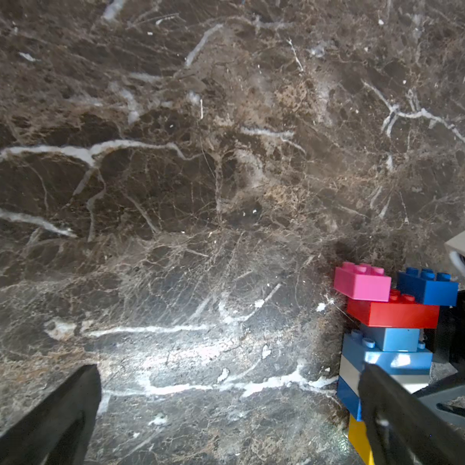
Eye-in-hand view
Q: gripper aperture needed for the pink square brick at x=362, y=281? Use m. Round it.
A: ~0.03 m
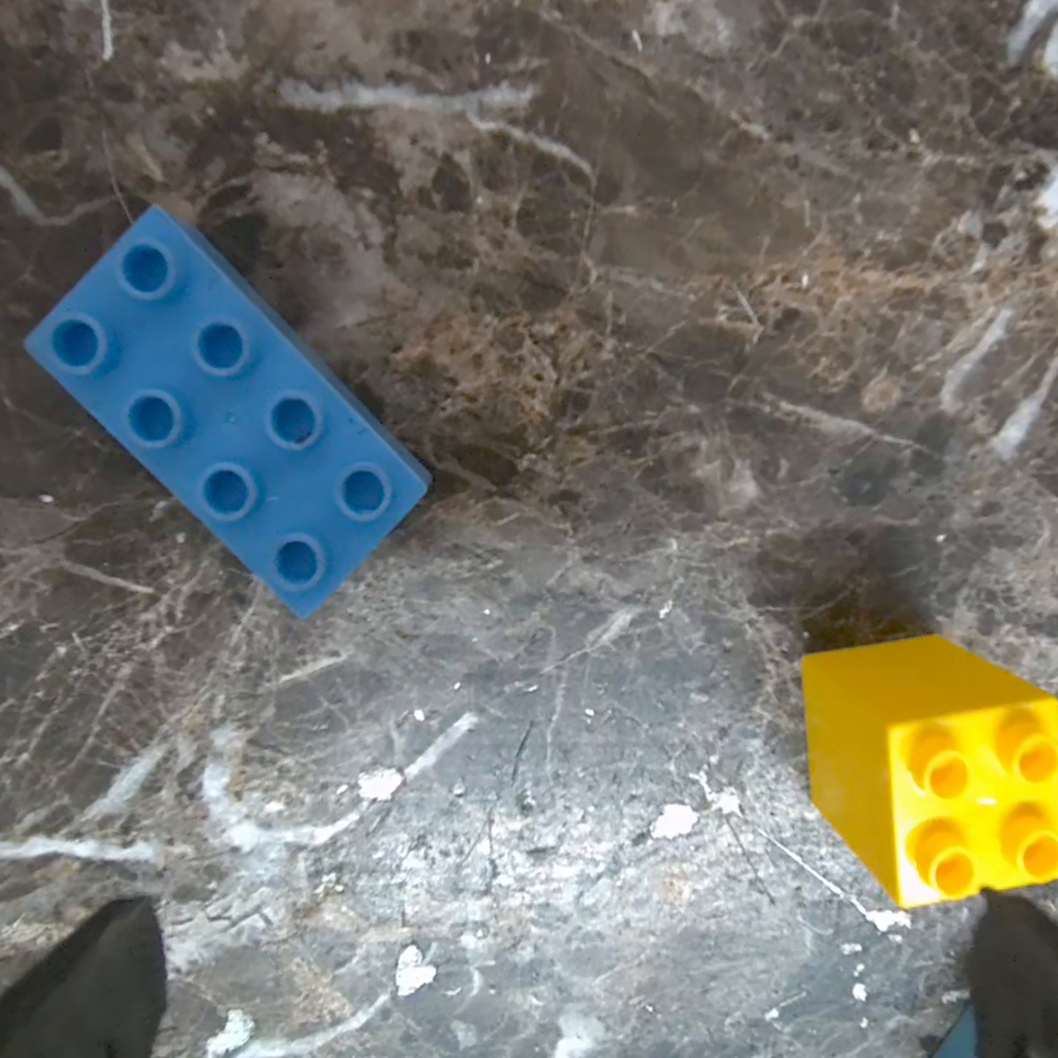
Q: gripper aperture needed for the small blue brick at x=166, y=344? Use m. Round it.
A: ~0.03 m
